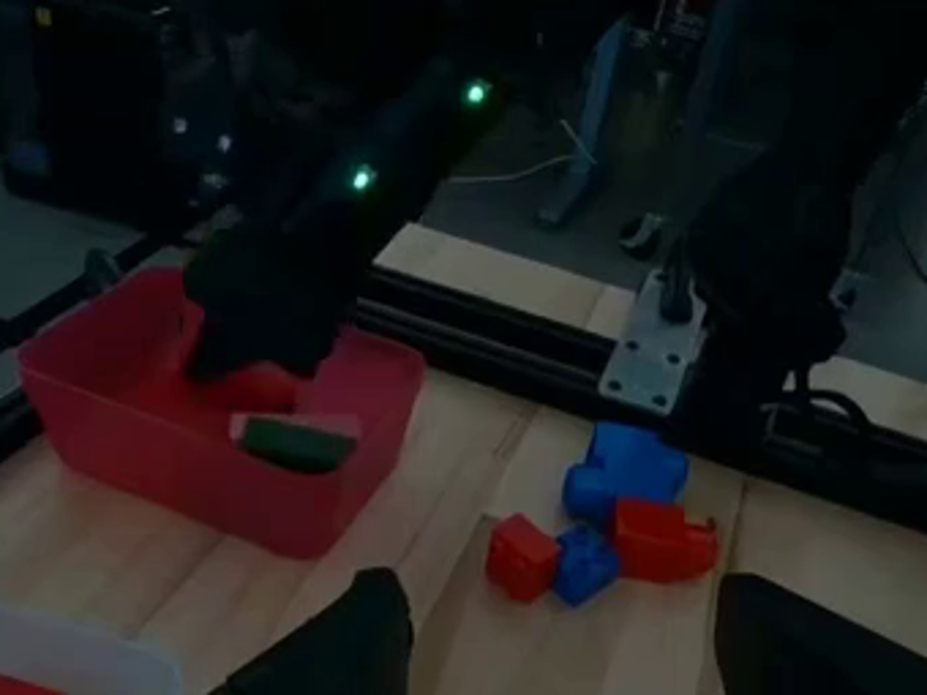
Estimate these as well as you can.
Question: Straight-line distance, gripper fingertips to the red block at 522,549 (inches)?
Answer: 13.1 in in a straight line.

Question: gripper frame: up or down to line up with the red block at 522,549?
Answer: Move the gripper down.

